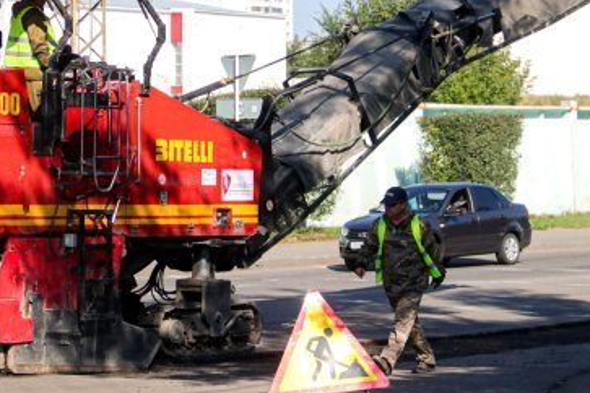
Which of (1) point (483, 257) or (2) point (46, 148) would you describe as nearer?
(2) point (46, 148)

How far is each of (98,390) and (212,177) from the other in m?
2.79

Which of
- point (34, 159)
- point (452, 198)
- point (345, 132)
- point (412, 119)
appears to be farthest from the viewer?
point (412, 119)

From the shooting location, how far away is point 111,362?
1394cm

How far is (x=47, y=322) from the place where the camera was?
13622 millimetres

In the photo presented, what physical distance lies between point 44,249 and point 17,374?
1133 millimetres

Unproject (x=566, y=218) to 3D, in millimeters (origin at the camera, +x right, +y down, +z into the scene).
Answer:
(7024, 560, 40996)

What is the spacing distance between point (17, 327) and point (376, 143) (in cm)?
516

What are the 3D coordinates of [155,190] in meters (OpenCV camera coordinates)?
(-1.29, -0.05, 14.32)

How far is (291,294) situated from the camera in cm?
2227

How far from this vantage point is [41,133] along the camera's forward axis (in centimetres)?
1330

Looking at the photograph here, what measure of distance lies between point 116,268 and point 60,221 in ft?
2.31

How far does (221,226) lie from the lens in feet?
49.4

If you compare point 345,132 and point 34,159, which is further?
point 345,132

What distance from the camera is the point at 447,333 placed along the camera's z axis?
1744 centimetres

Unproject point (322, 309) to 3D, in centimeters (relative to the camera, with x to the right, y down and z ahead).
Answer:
(21, 87, 1210)

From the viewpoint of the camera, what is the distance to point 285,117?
1652 centimetres

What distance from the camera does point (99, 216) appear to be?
13835 mm

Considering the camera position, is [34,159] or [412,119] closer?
[34,159]

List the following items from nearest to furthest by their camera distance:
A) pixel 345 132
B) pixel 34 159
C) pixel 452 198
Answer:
pixel 34 159 < pixel 345 132 < pixel 452 198

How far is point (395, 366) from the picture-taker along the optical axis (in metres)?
14.7

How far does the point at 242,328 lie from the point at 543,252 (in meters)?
17.8

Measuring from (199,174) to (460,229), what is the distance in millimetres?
13597
